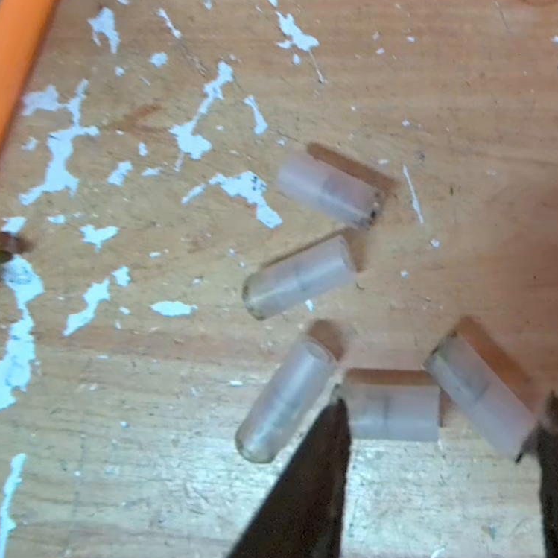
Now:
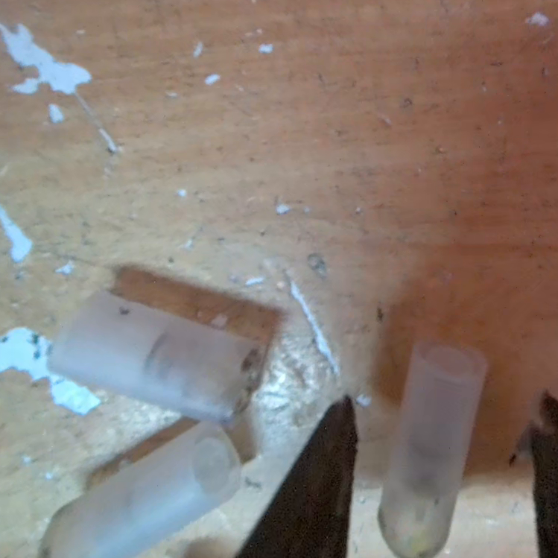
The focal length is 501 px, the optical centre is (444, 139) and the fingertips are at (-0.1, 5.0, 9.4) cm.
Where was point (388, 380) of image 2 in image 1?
[451, 232]
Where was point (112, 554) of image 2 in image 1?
[285, 295]
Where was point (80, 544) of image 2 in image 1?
[266, 285]
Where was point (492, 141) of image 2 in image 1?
[527, 101]
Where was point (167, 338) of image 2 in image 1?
[335, 177]
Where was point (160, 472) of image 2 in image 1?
[316, 252]
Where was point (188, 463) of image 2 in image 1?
[335, 248]
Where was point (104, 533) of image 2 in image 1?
[281, 281]
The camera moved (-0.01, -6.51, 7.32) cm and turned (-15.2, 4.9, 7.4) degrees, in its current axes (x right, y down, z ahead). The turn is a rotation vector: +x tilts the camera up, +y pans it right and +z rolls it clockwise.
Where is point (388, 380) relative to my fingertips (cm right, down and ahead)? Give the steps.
In image 1: (451, 232)
Lens distortion: small
With the camera's turn undone = (451, 232) rotated by (15.2, -4.9, -7.4) degrees = (411, 99)
Shift in y = 99 - 380 = -281 px
Pixels from centre = 99 - 139 = -40 px
Depth = (focal length * move down - pixels from centre * move ahead) / shift = (501 * (-6.51) - (-40) * 7.32) / (-281) = (-3261.51 - (-292.8)) / (-281) = -2968.71 / (-281) = 10.6 cm
Right of the camera: about -1.2 cm
Down from the camera: about 4.8 cm
From the fingertips = (right, down, depth) - fingertips = (-1.2, 4.8, 10.6) - (-0.1, 5.0, 9.4) = (-1.1, -0.2, 1.2) cm
Between the fingers? maybe
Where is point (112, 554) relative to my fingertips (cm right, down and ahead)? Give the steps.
In image 1: (285, 295)
Lens distortion: small
With the camera's turn undone = (285, 295) rotated by (15.2, -4.9, -7.4) degrees = (259, 181)
Shift in y = 181 - 554 = -373 px
Pixels from centre = 181 - 139 = 42 px
Depth = (focal length * move down - pixels from centre * move ahead) / shift = (501 * (-6.51) - 42 * 7.32) / (-373) = (-3261.51 - 307.44) / (-373) = -3568.95 / (-373) = 9.6 cm
Right of the camera: about -6.4 cm
Down from the camera: about 7.4 cm
From the fingertips = (right, down, depth) - fingertips = (-6.4, 7.4, 9.6) - (-0.1, 5.0, 9.4) = (-6.3, 2.4, 0.2) cm
Between the fingers? no
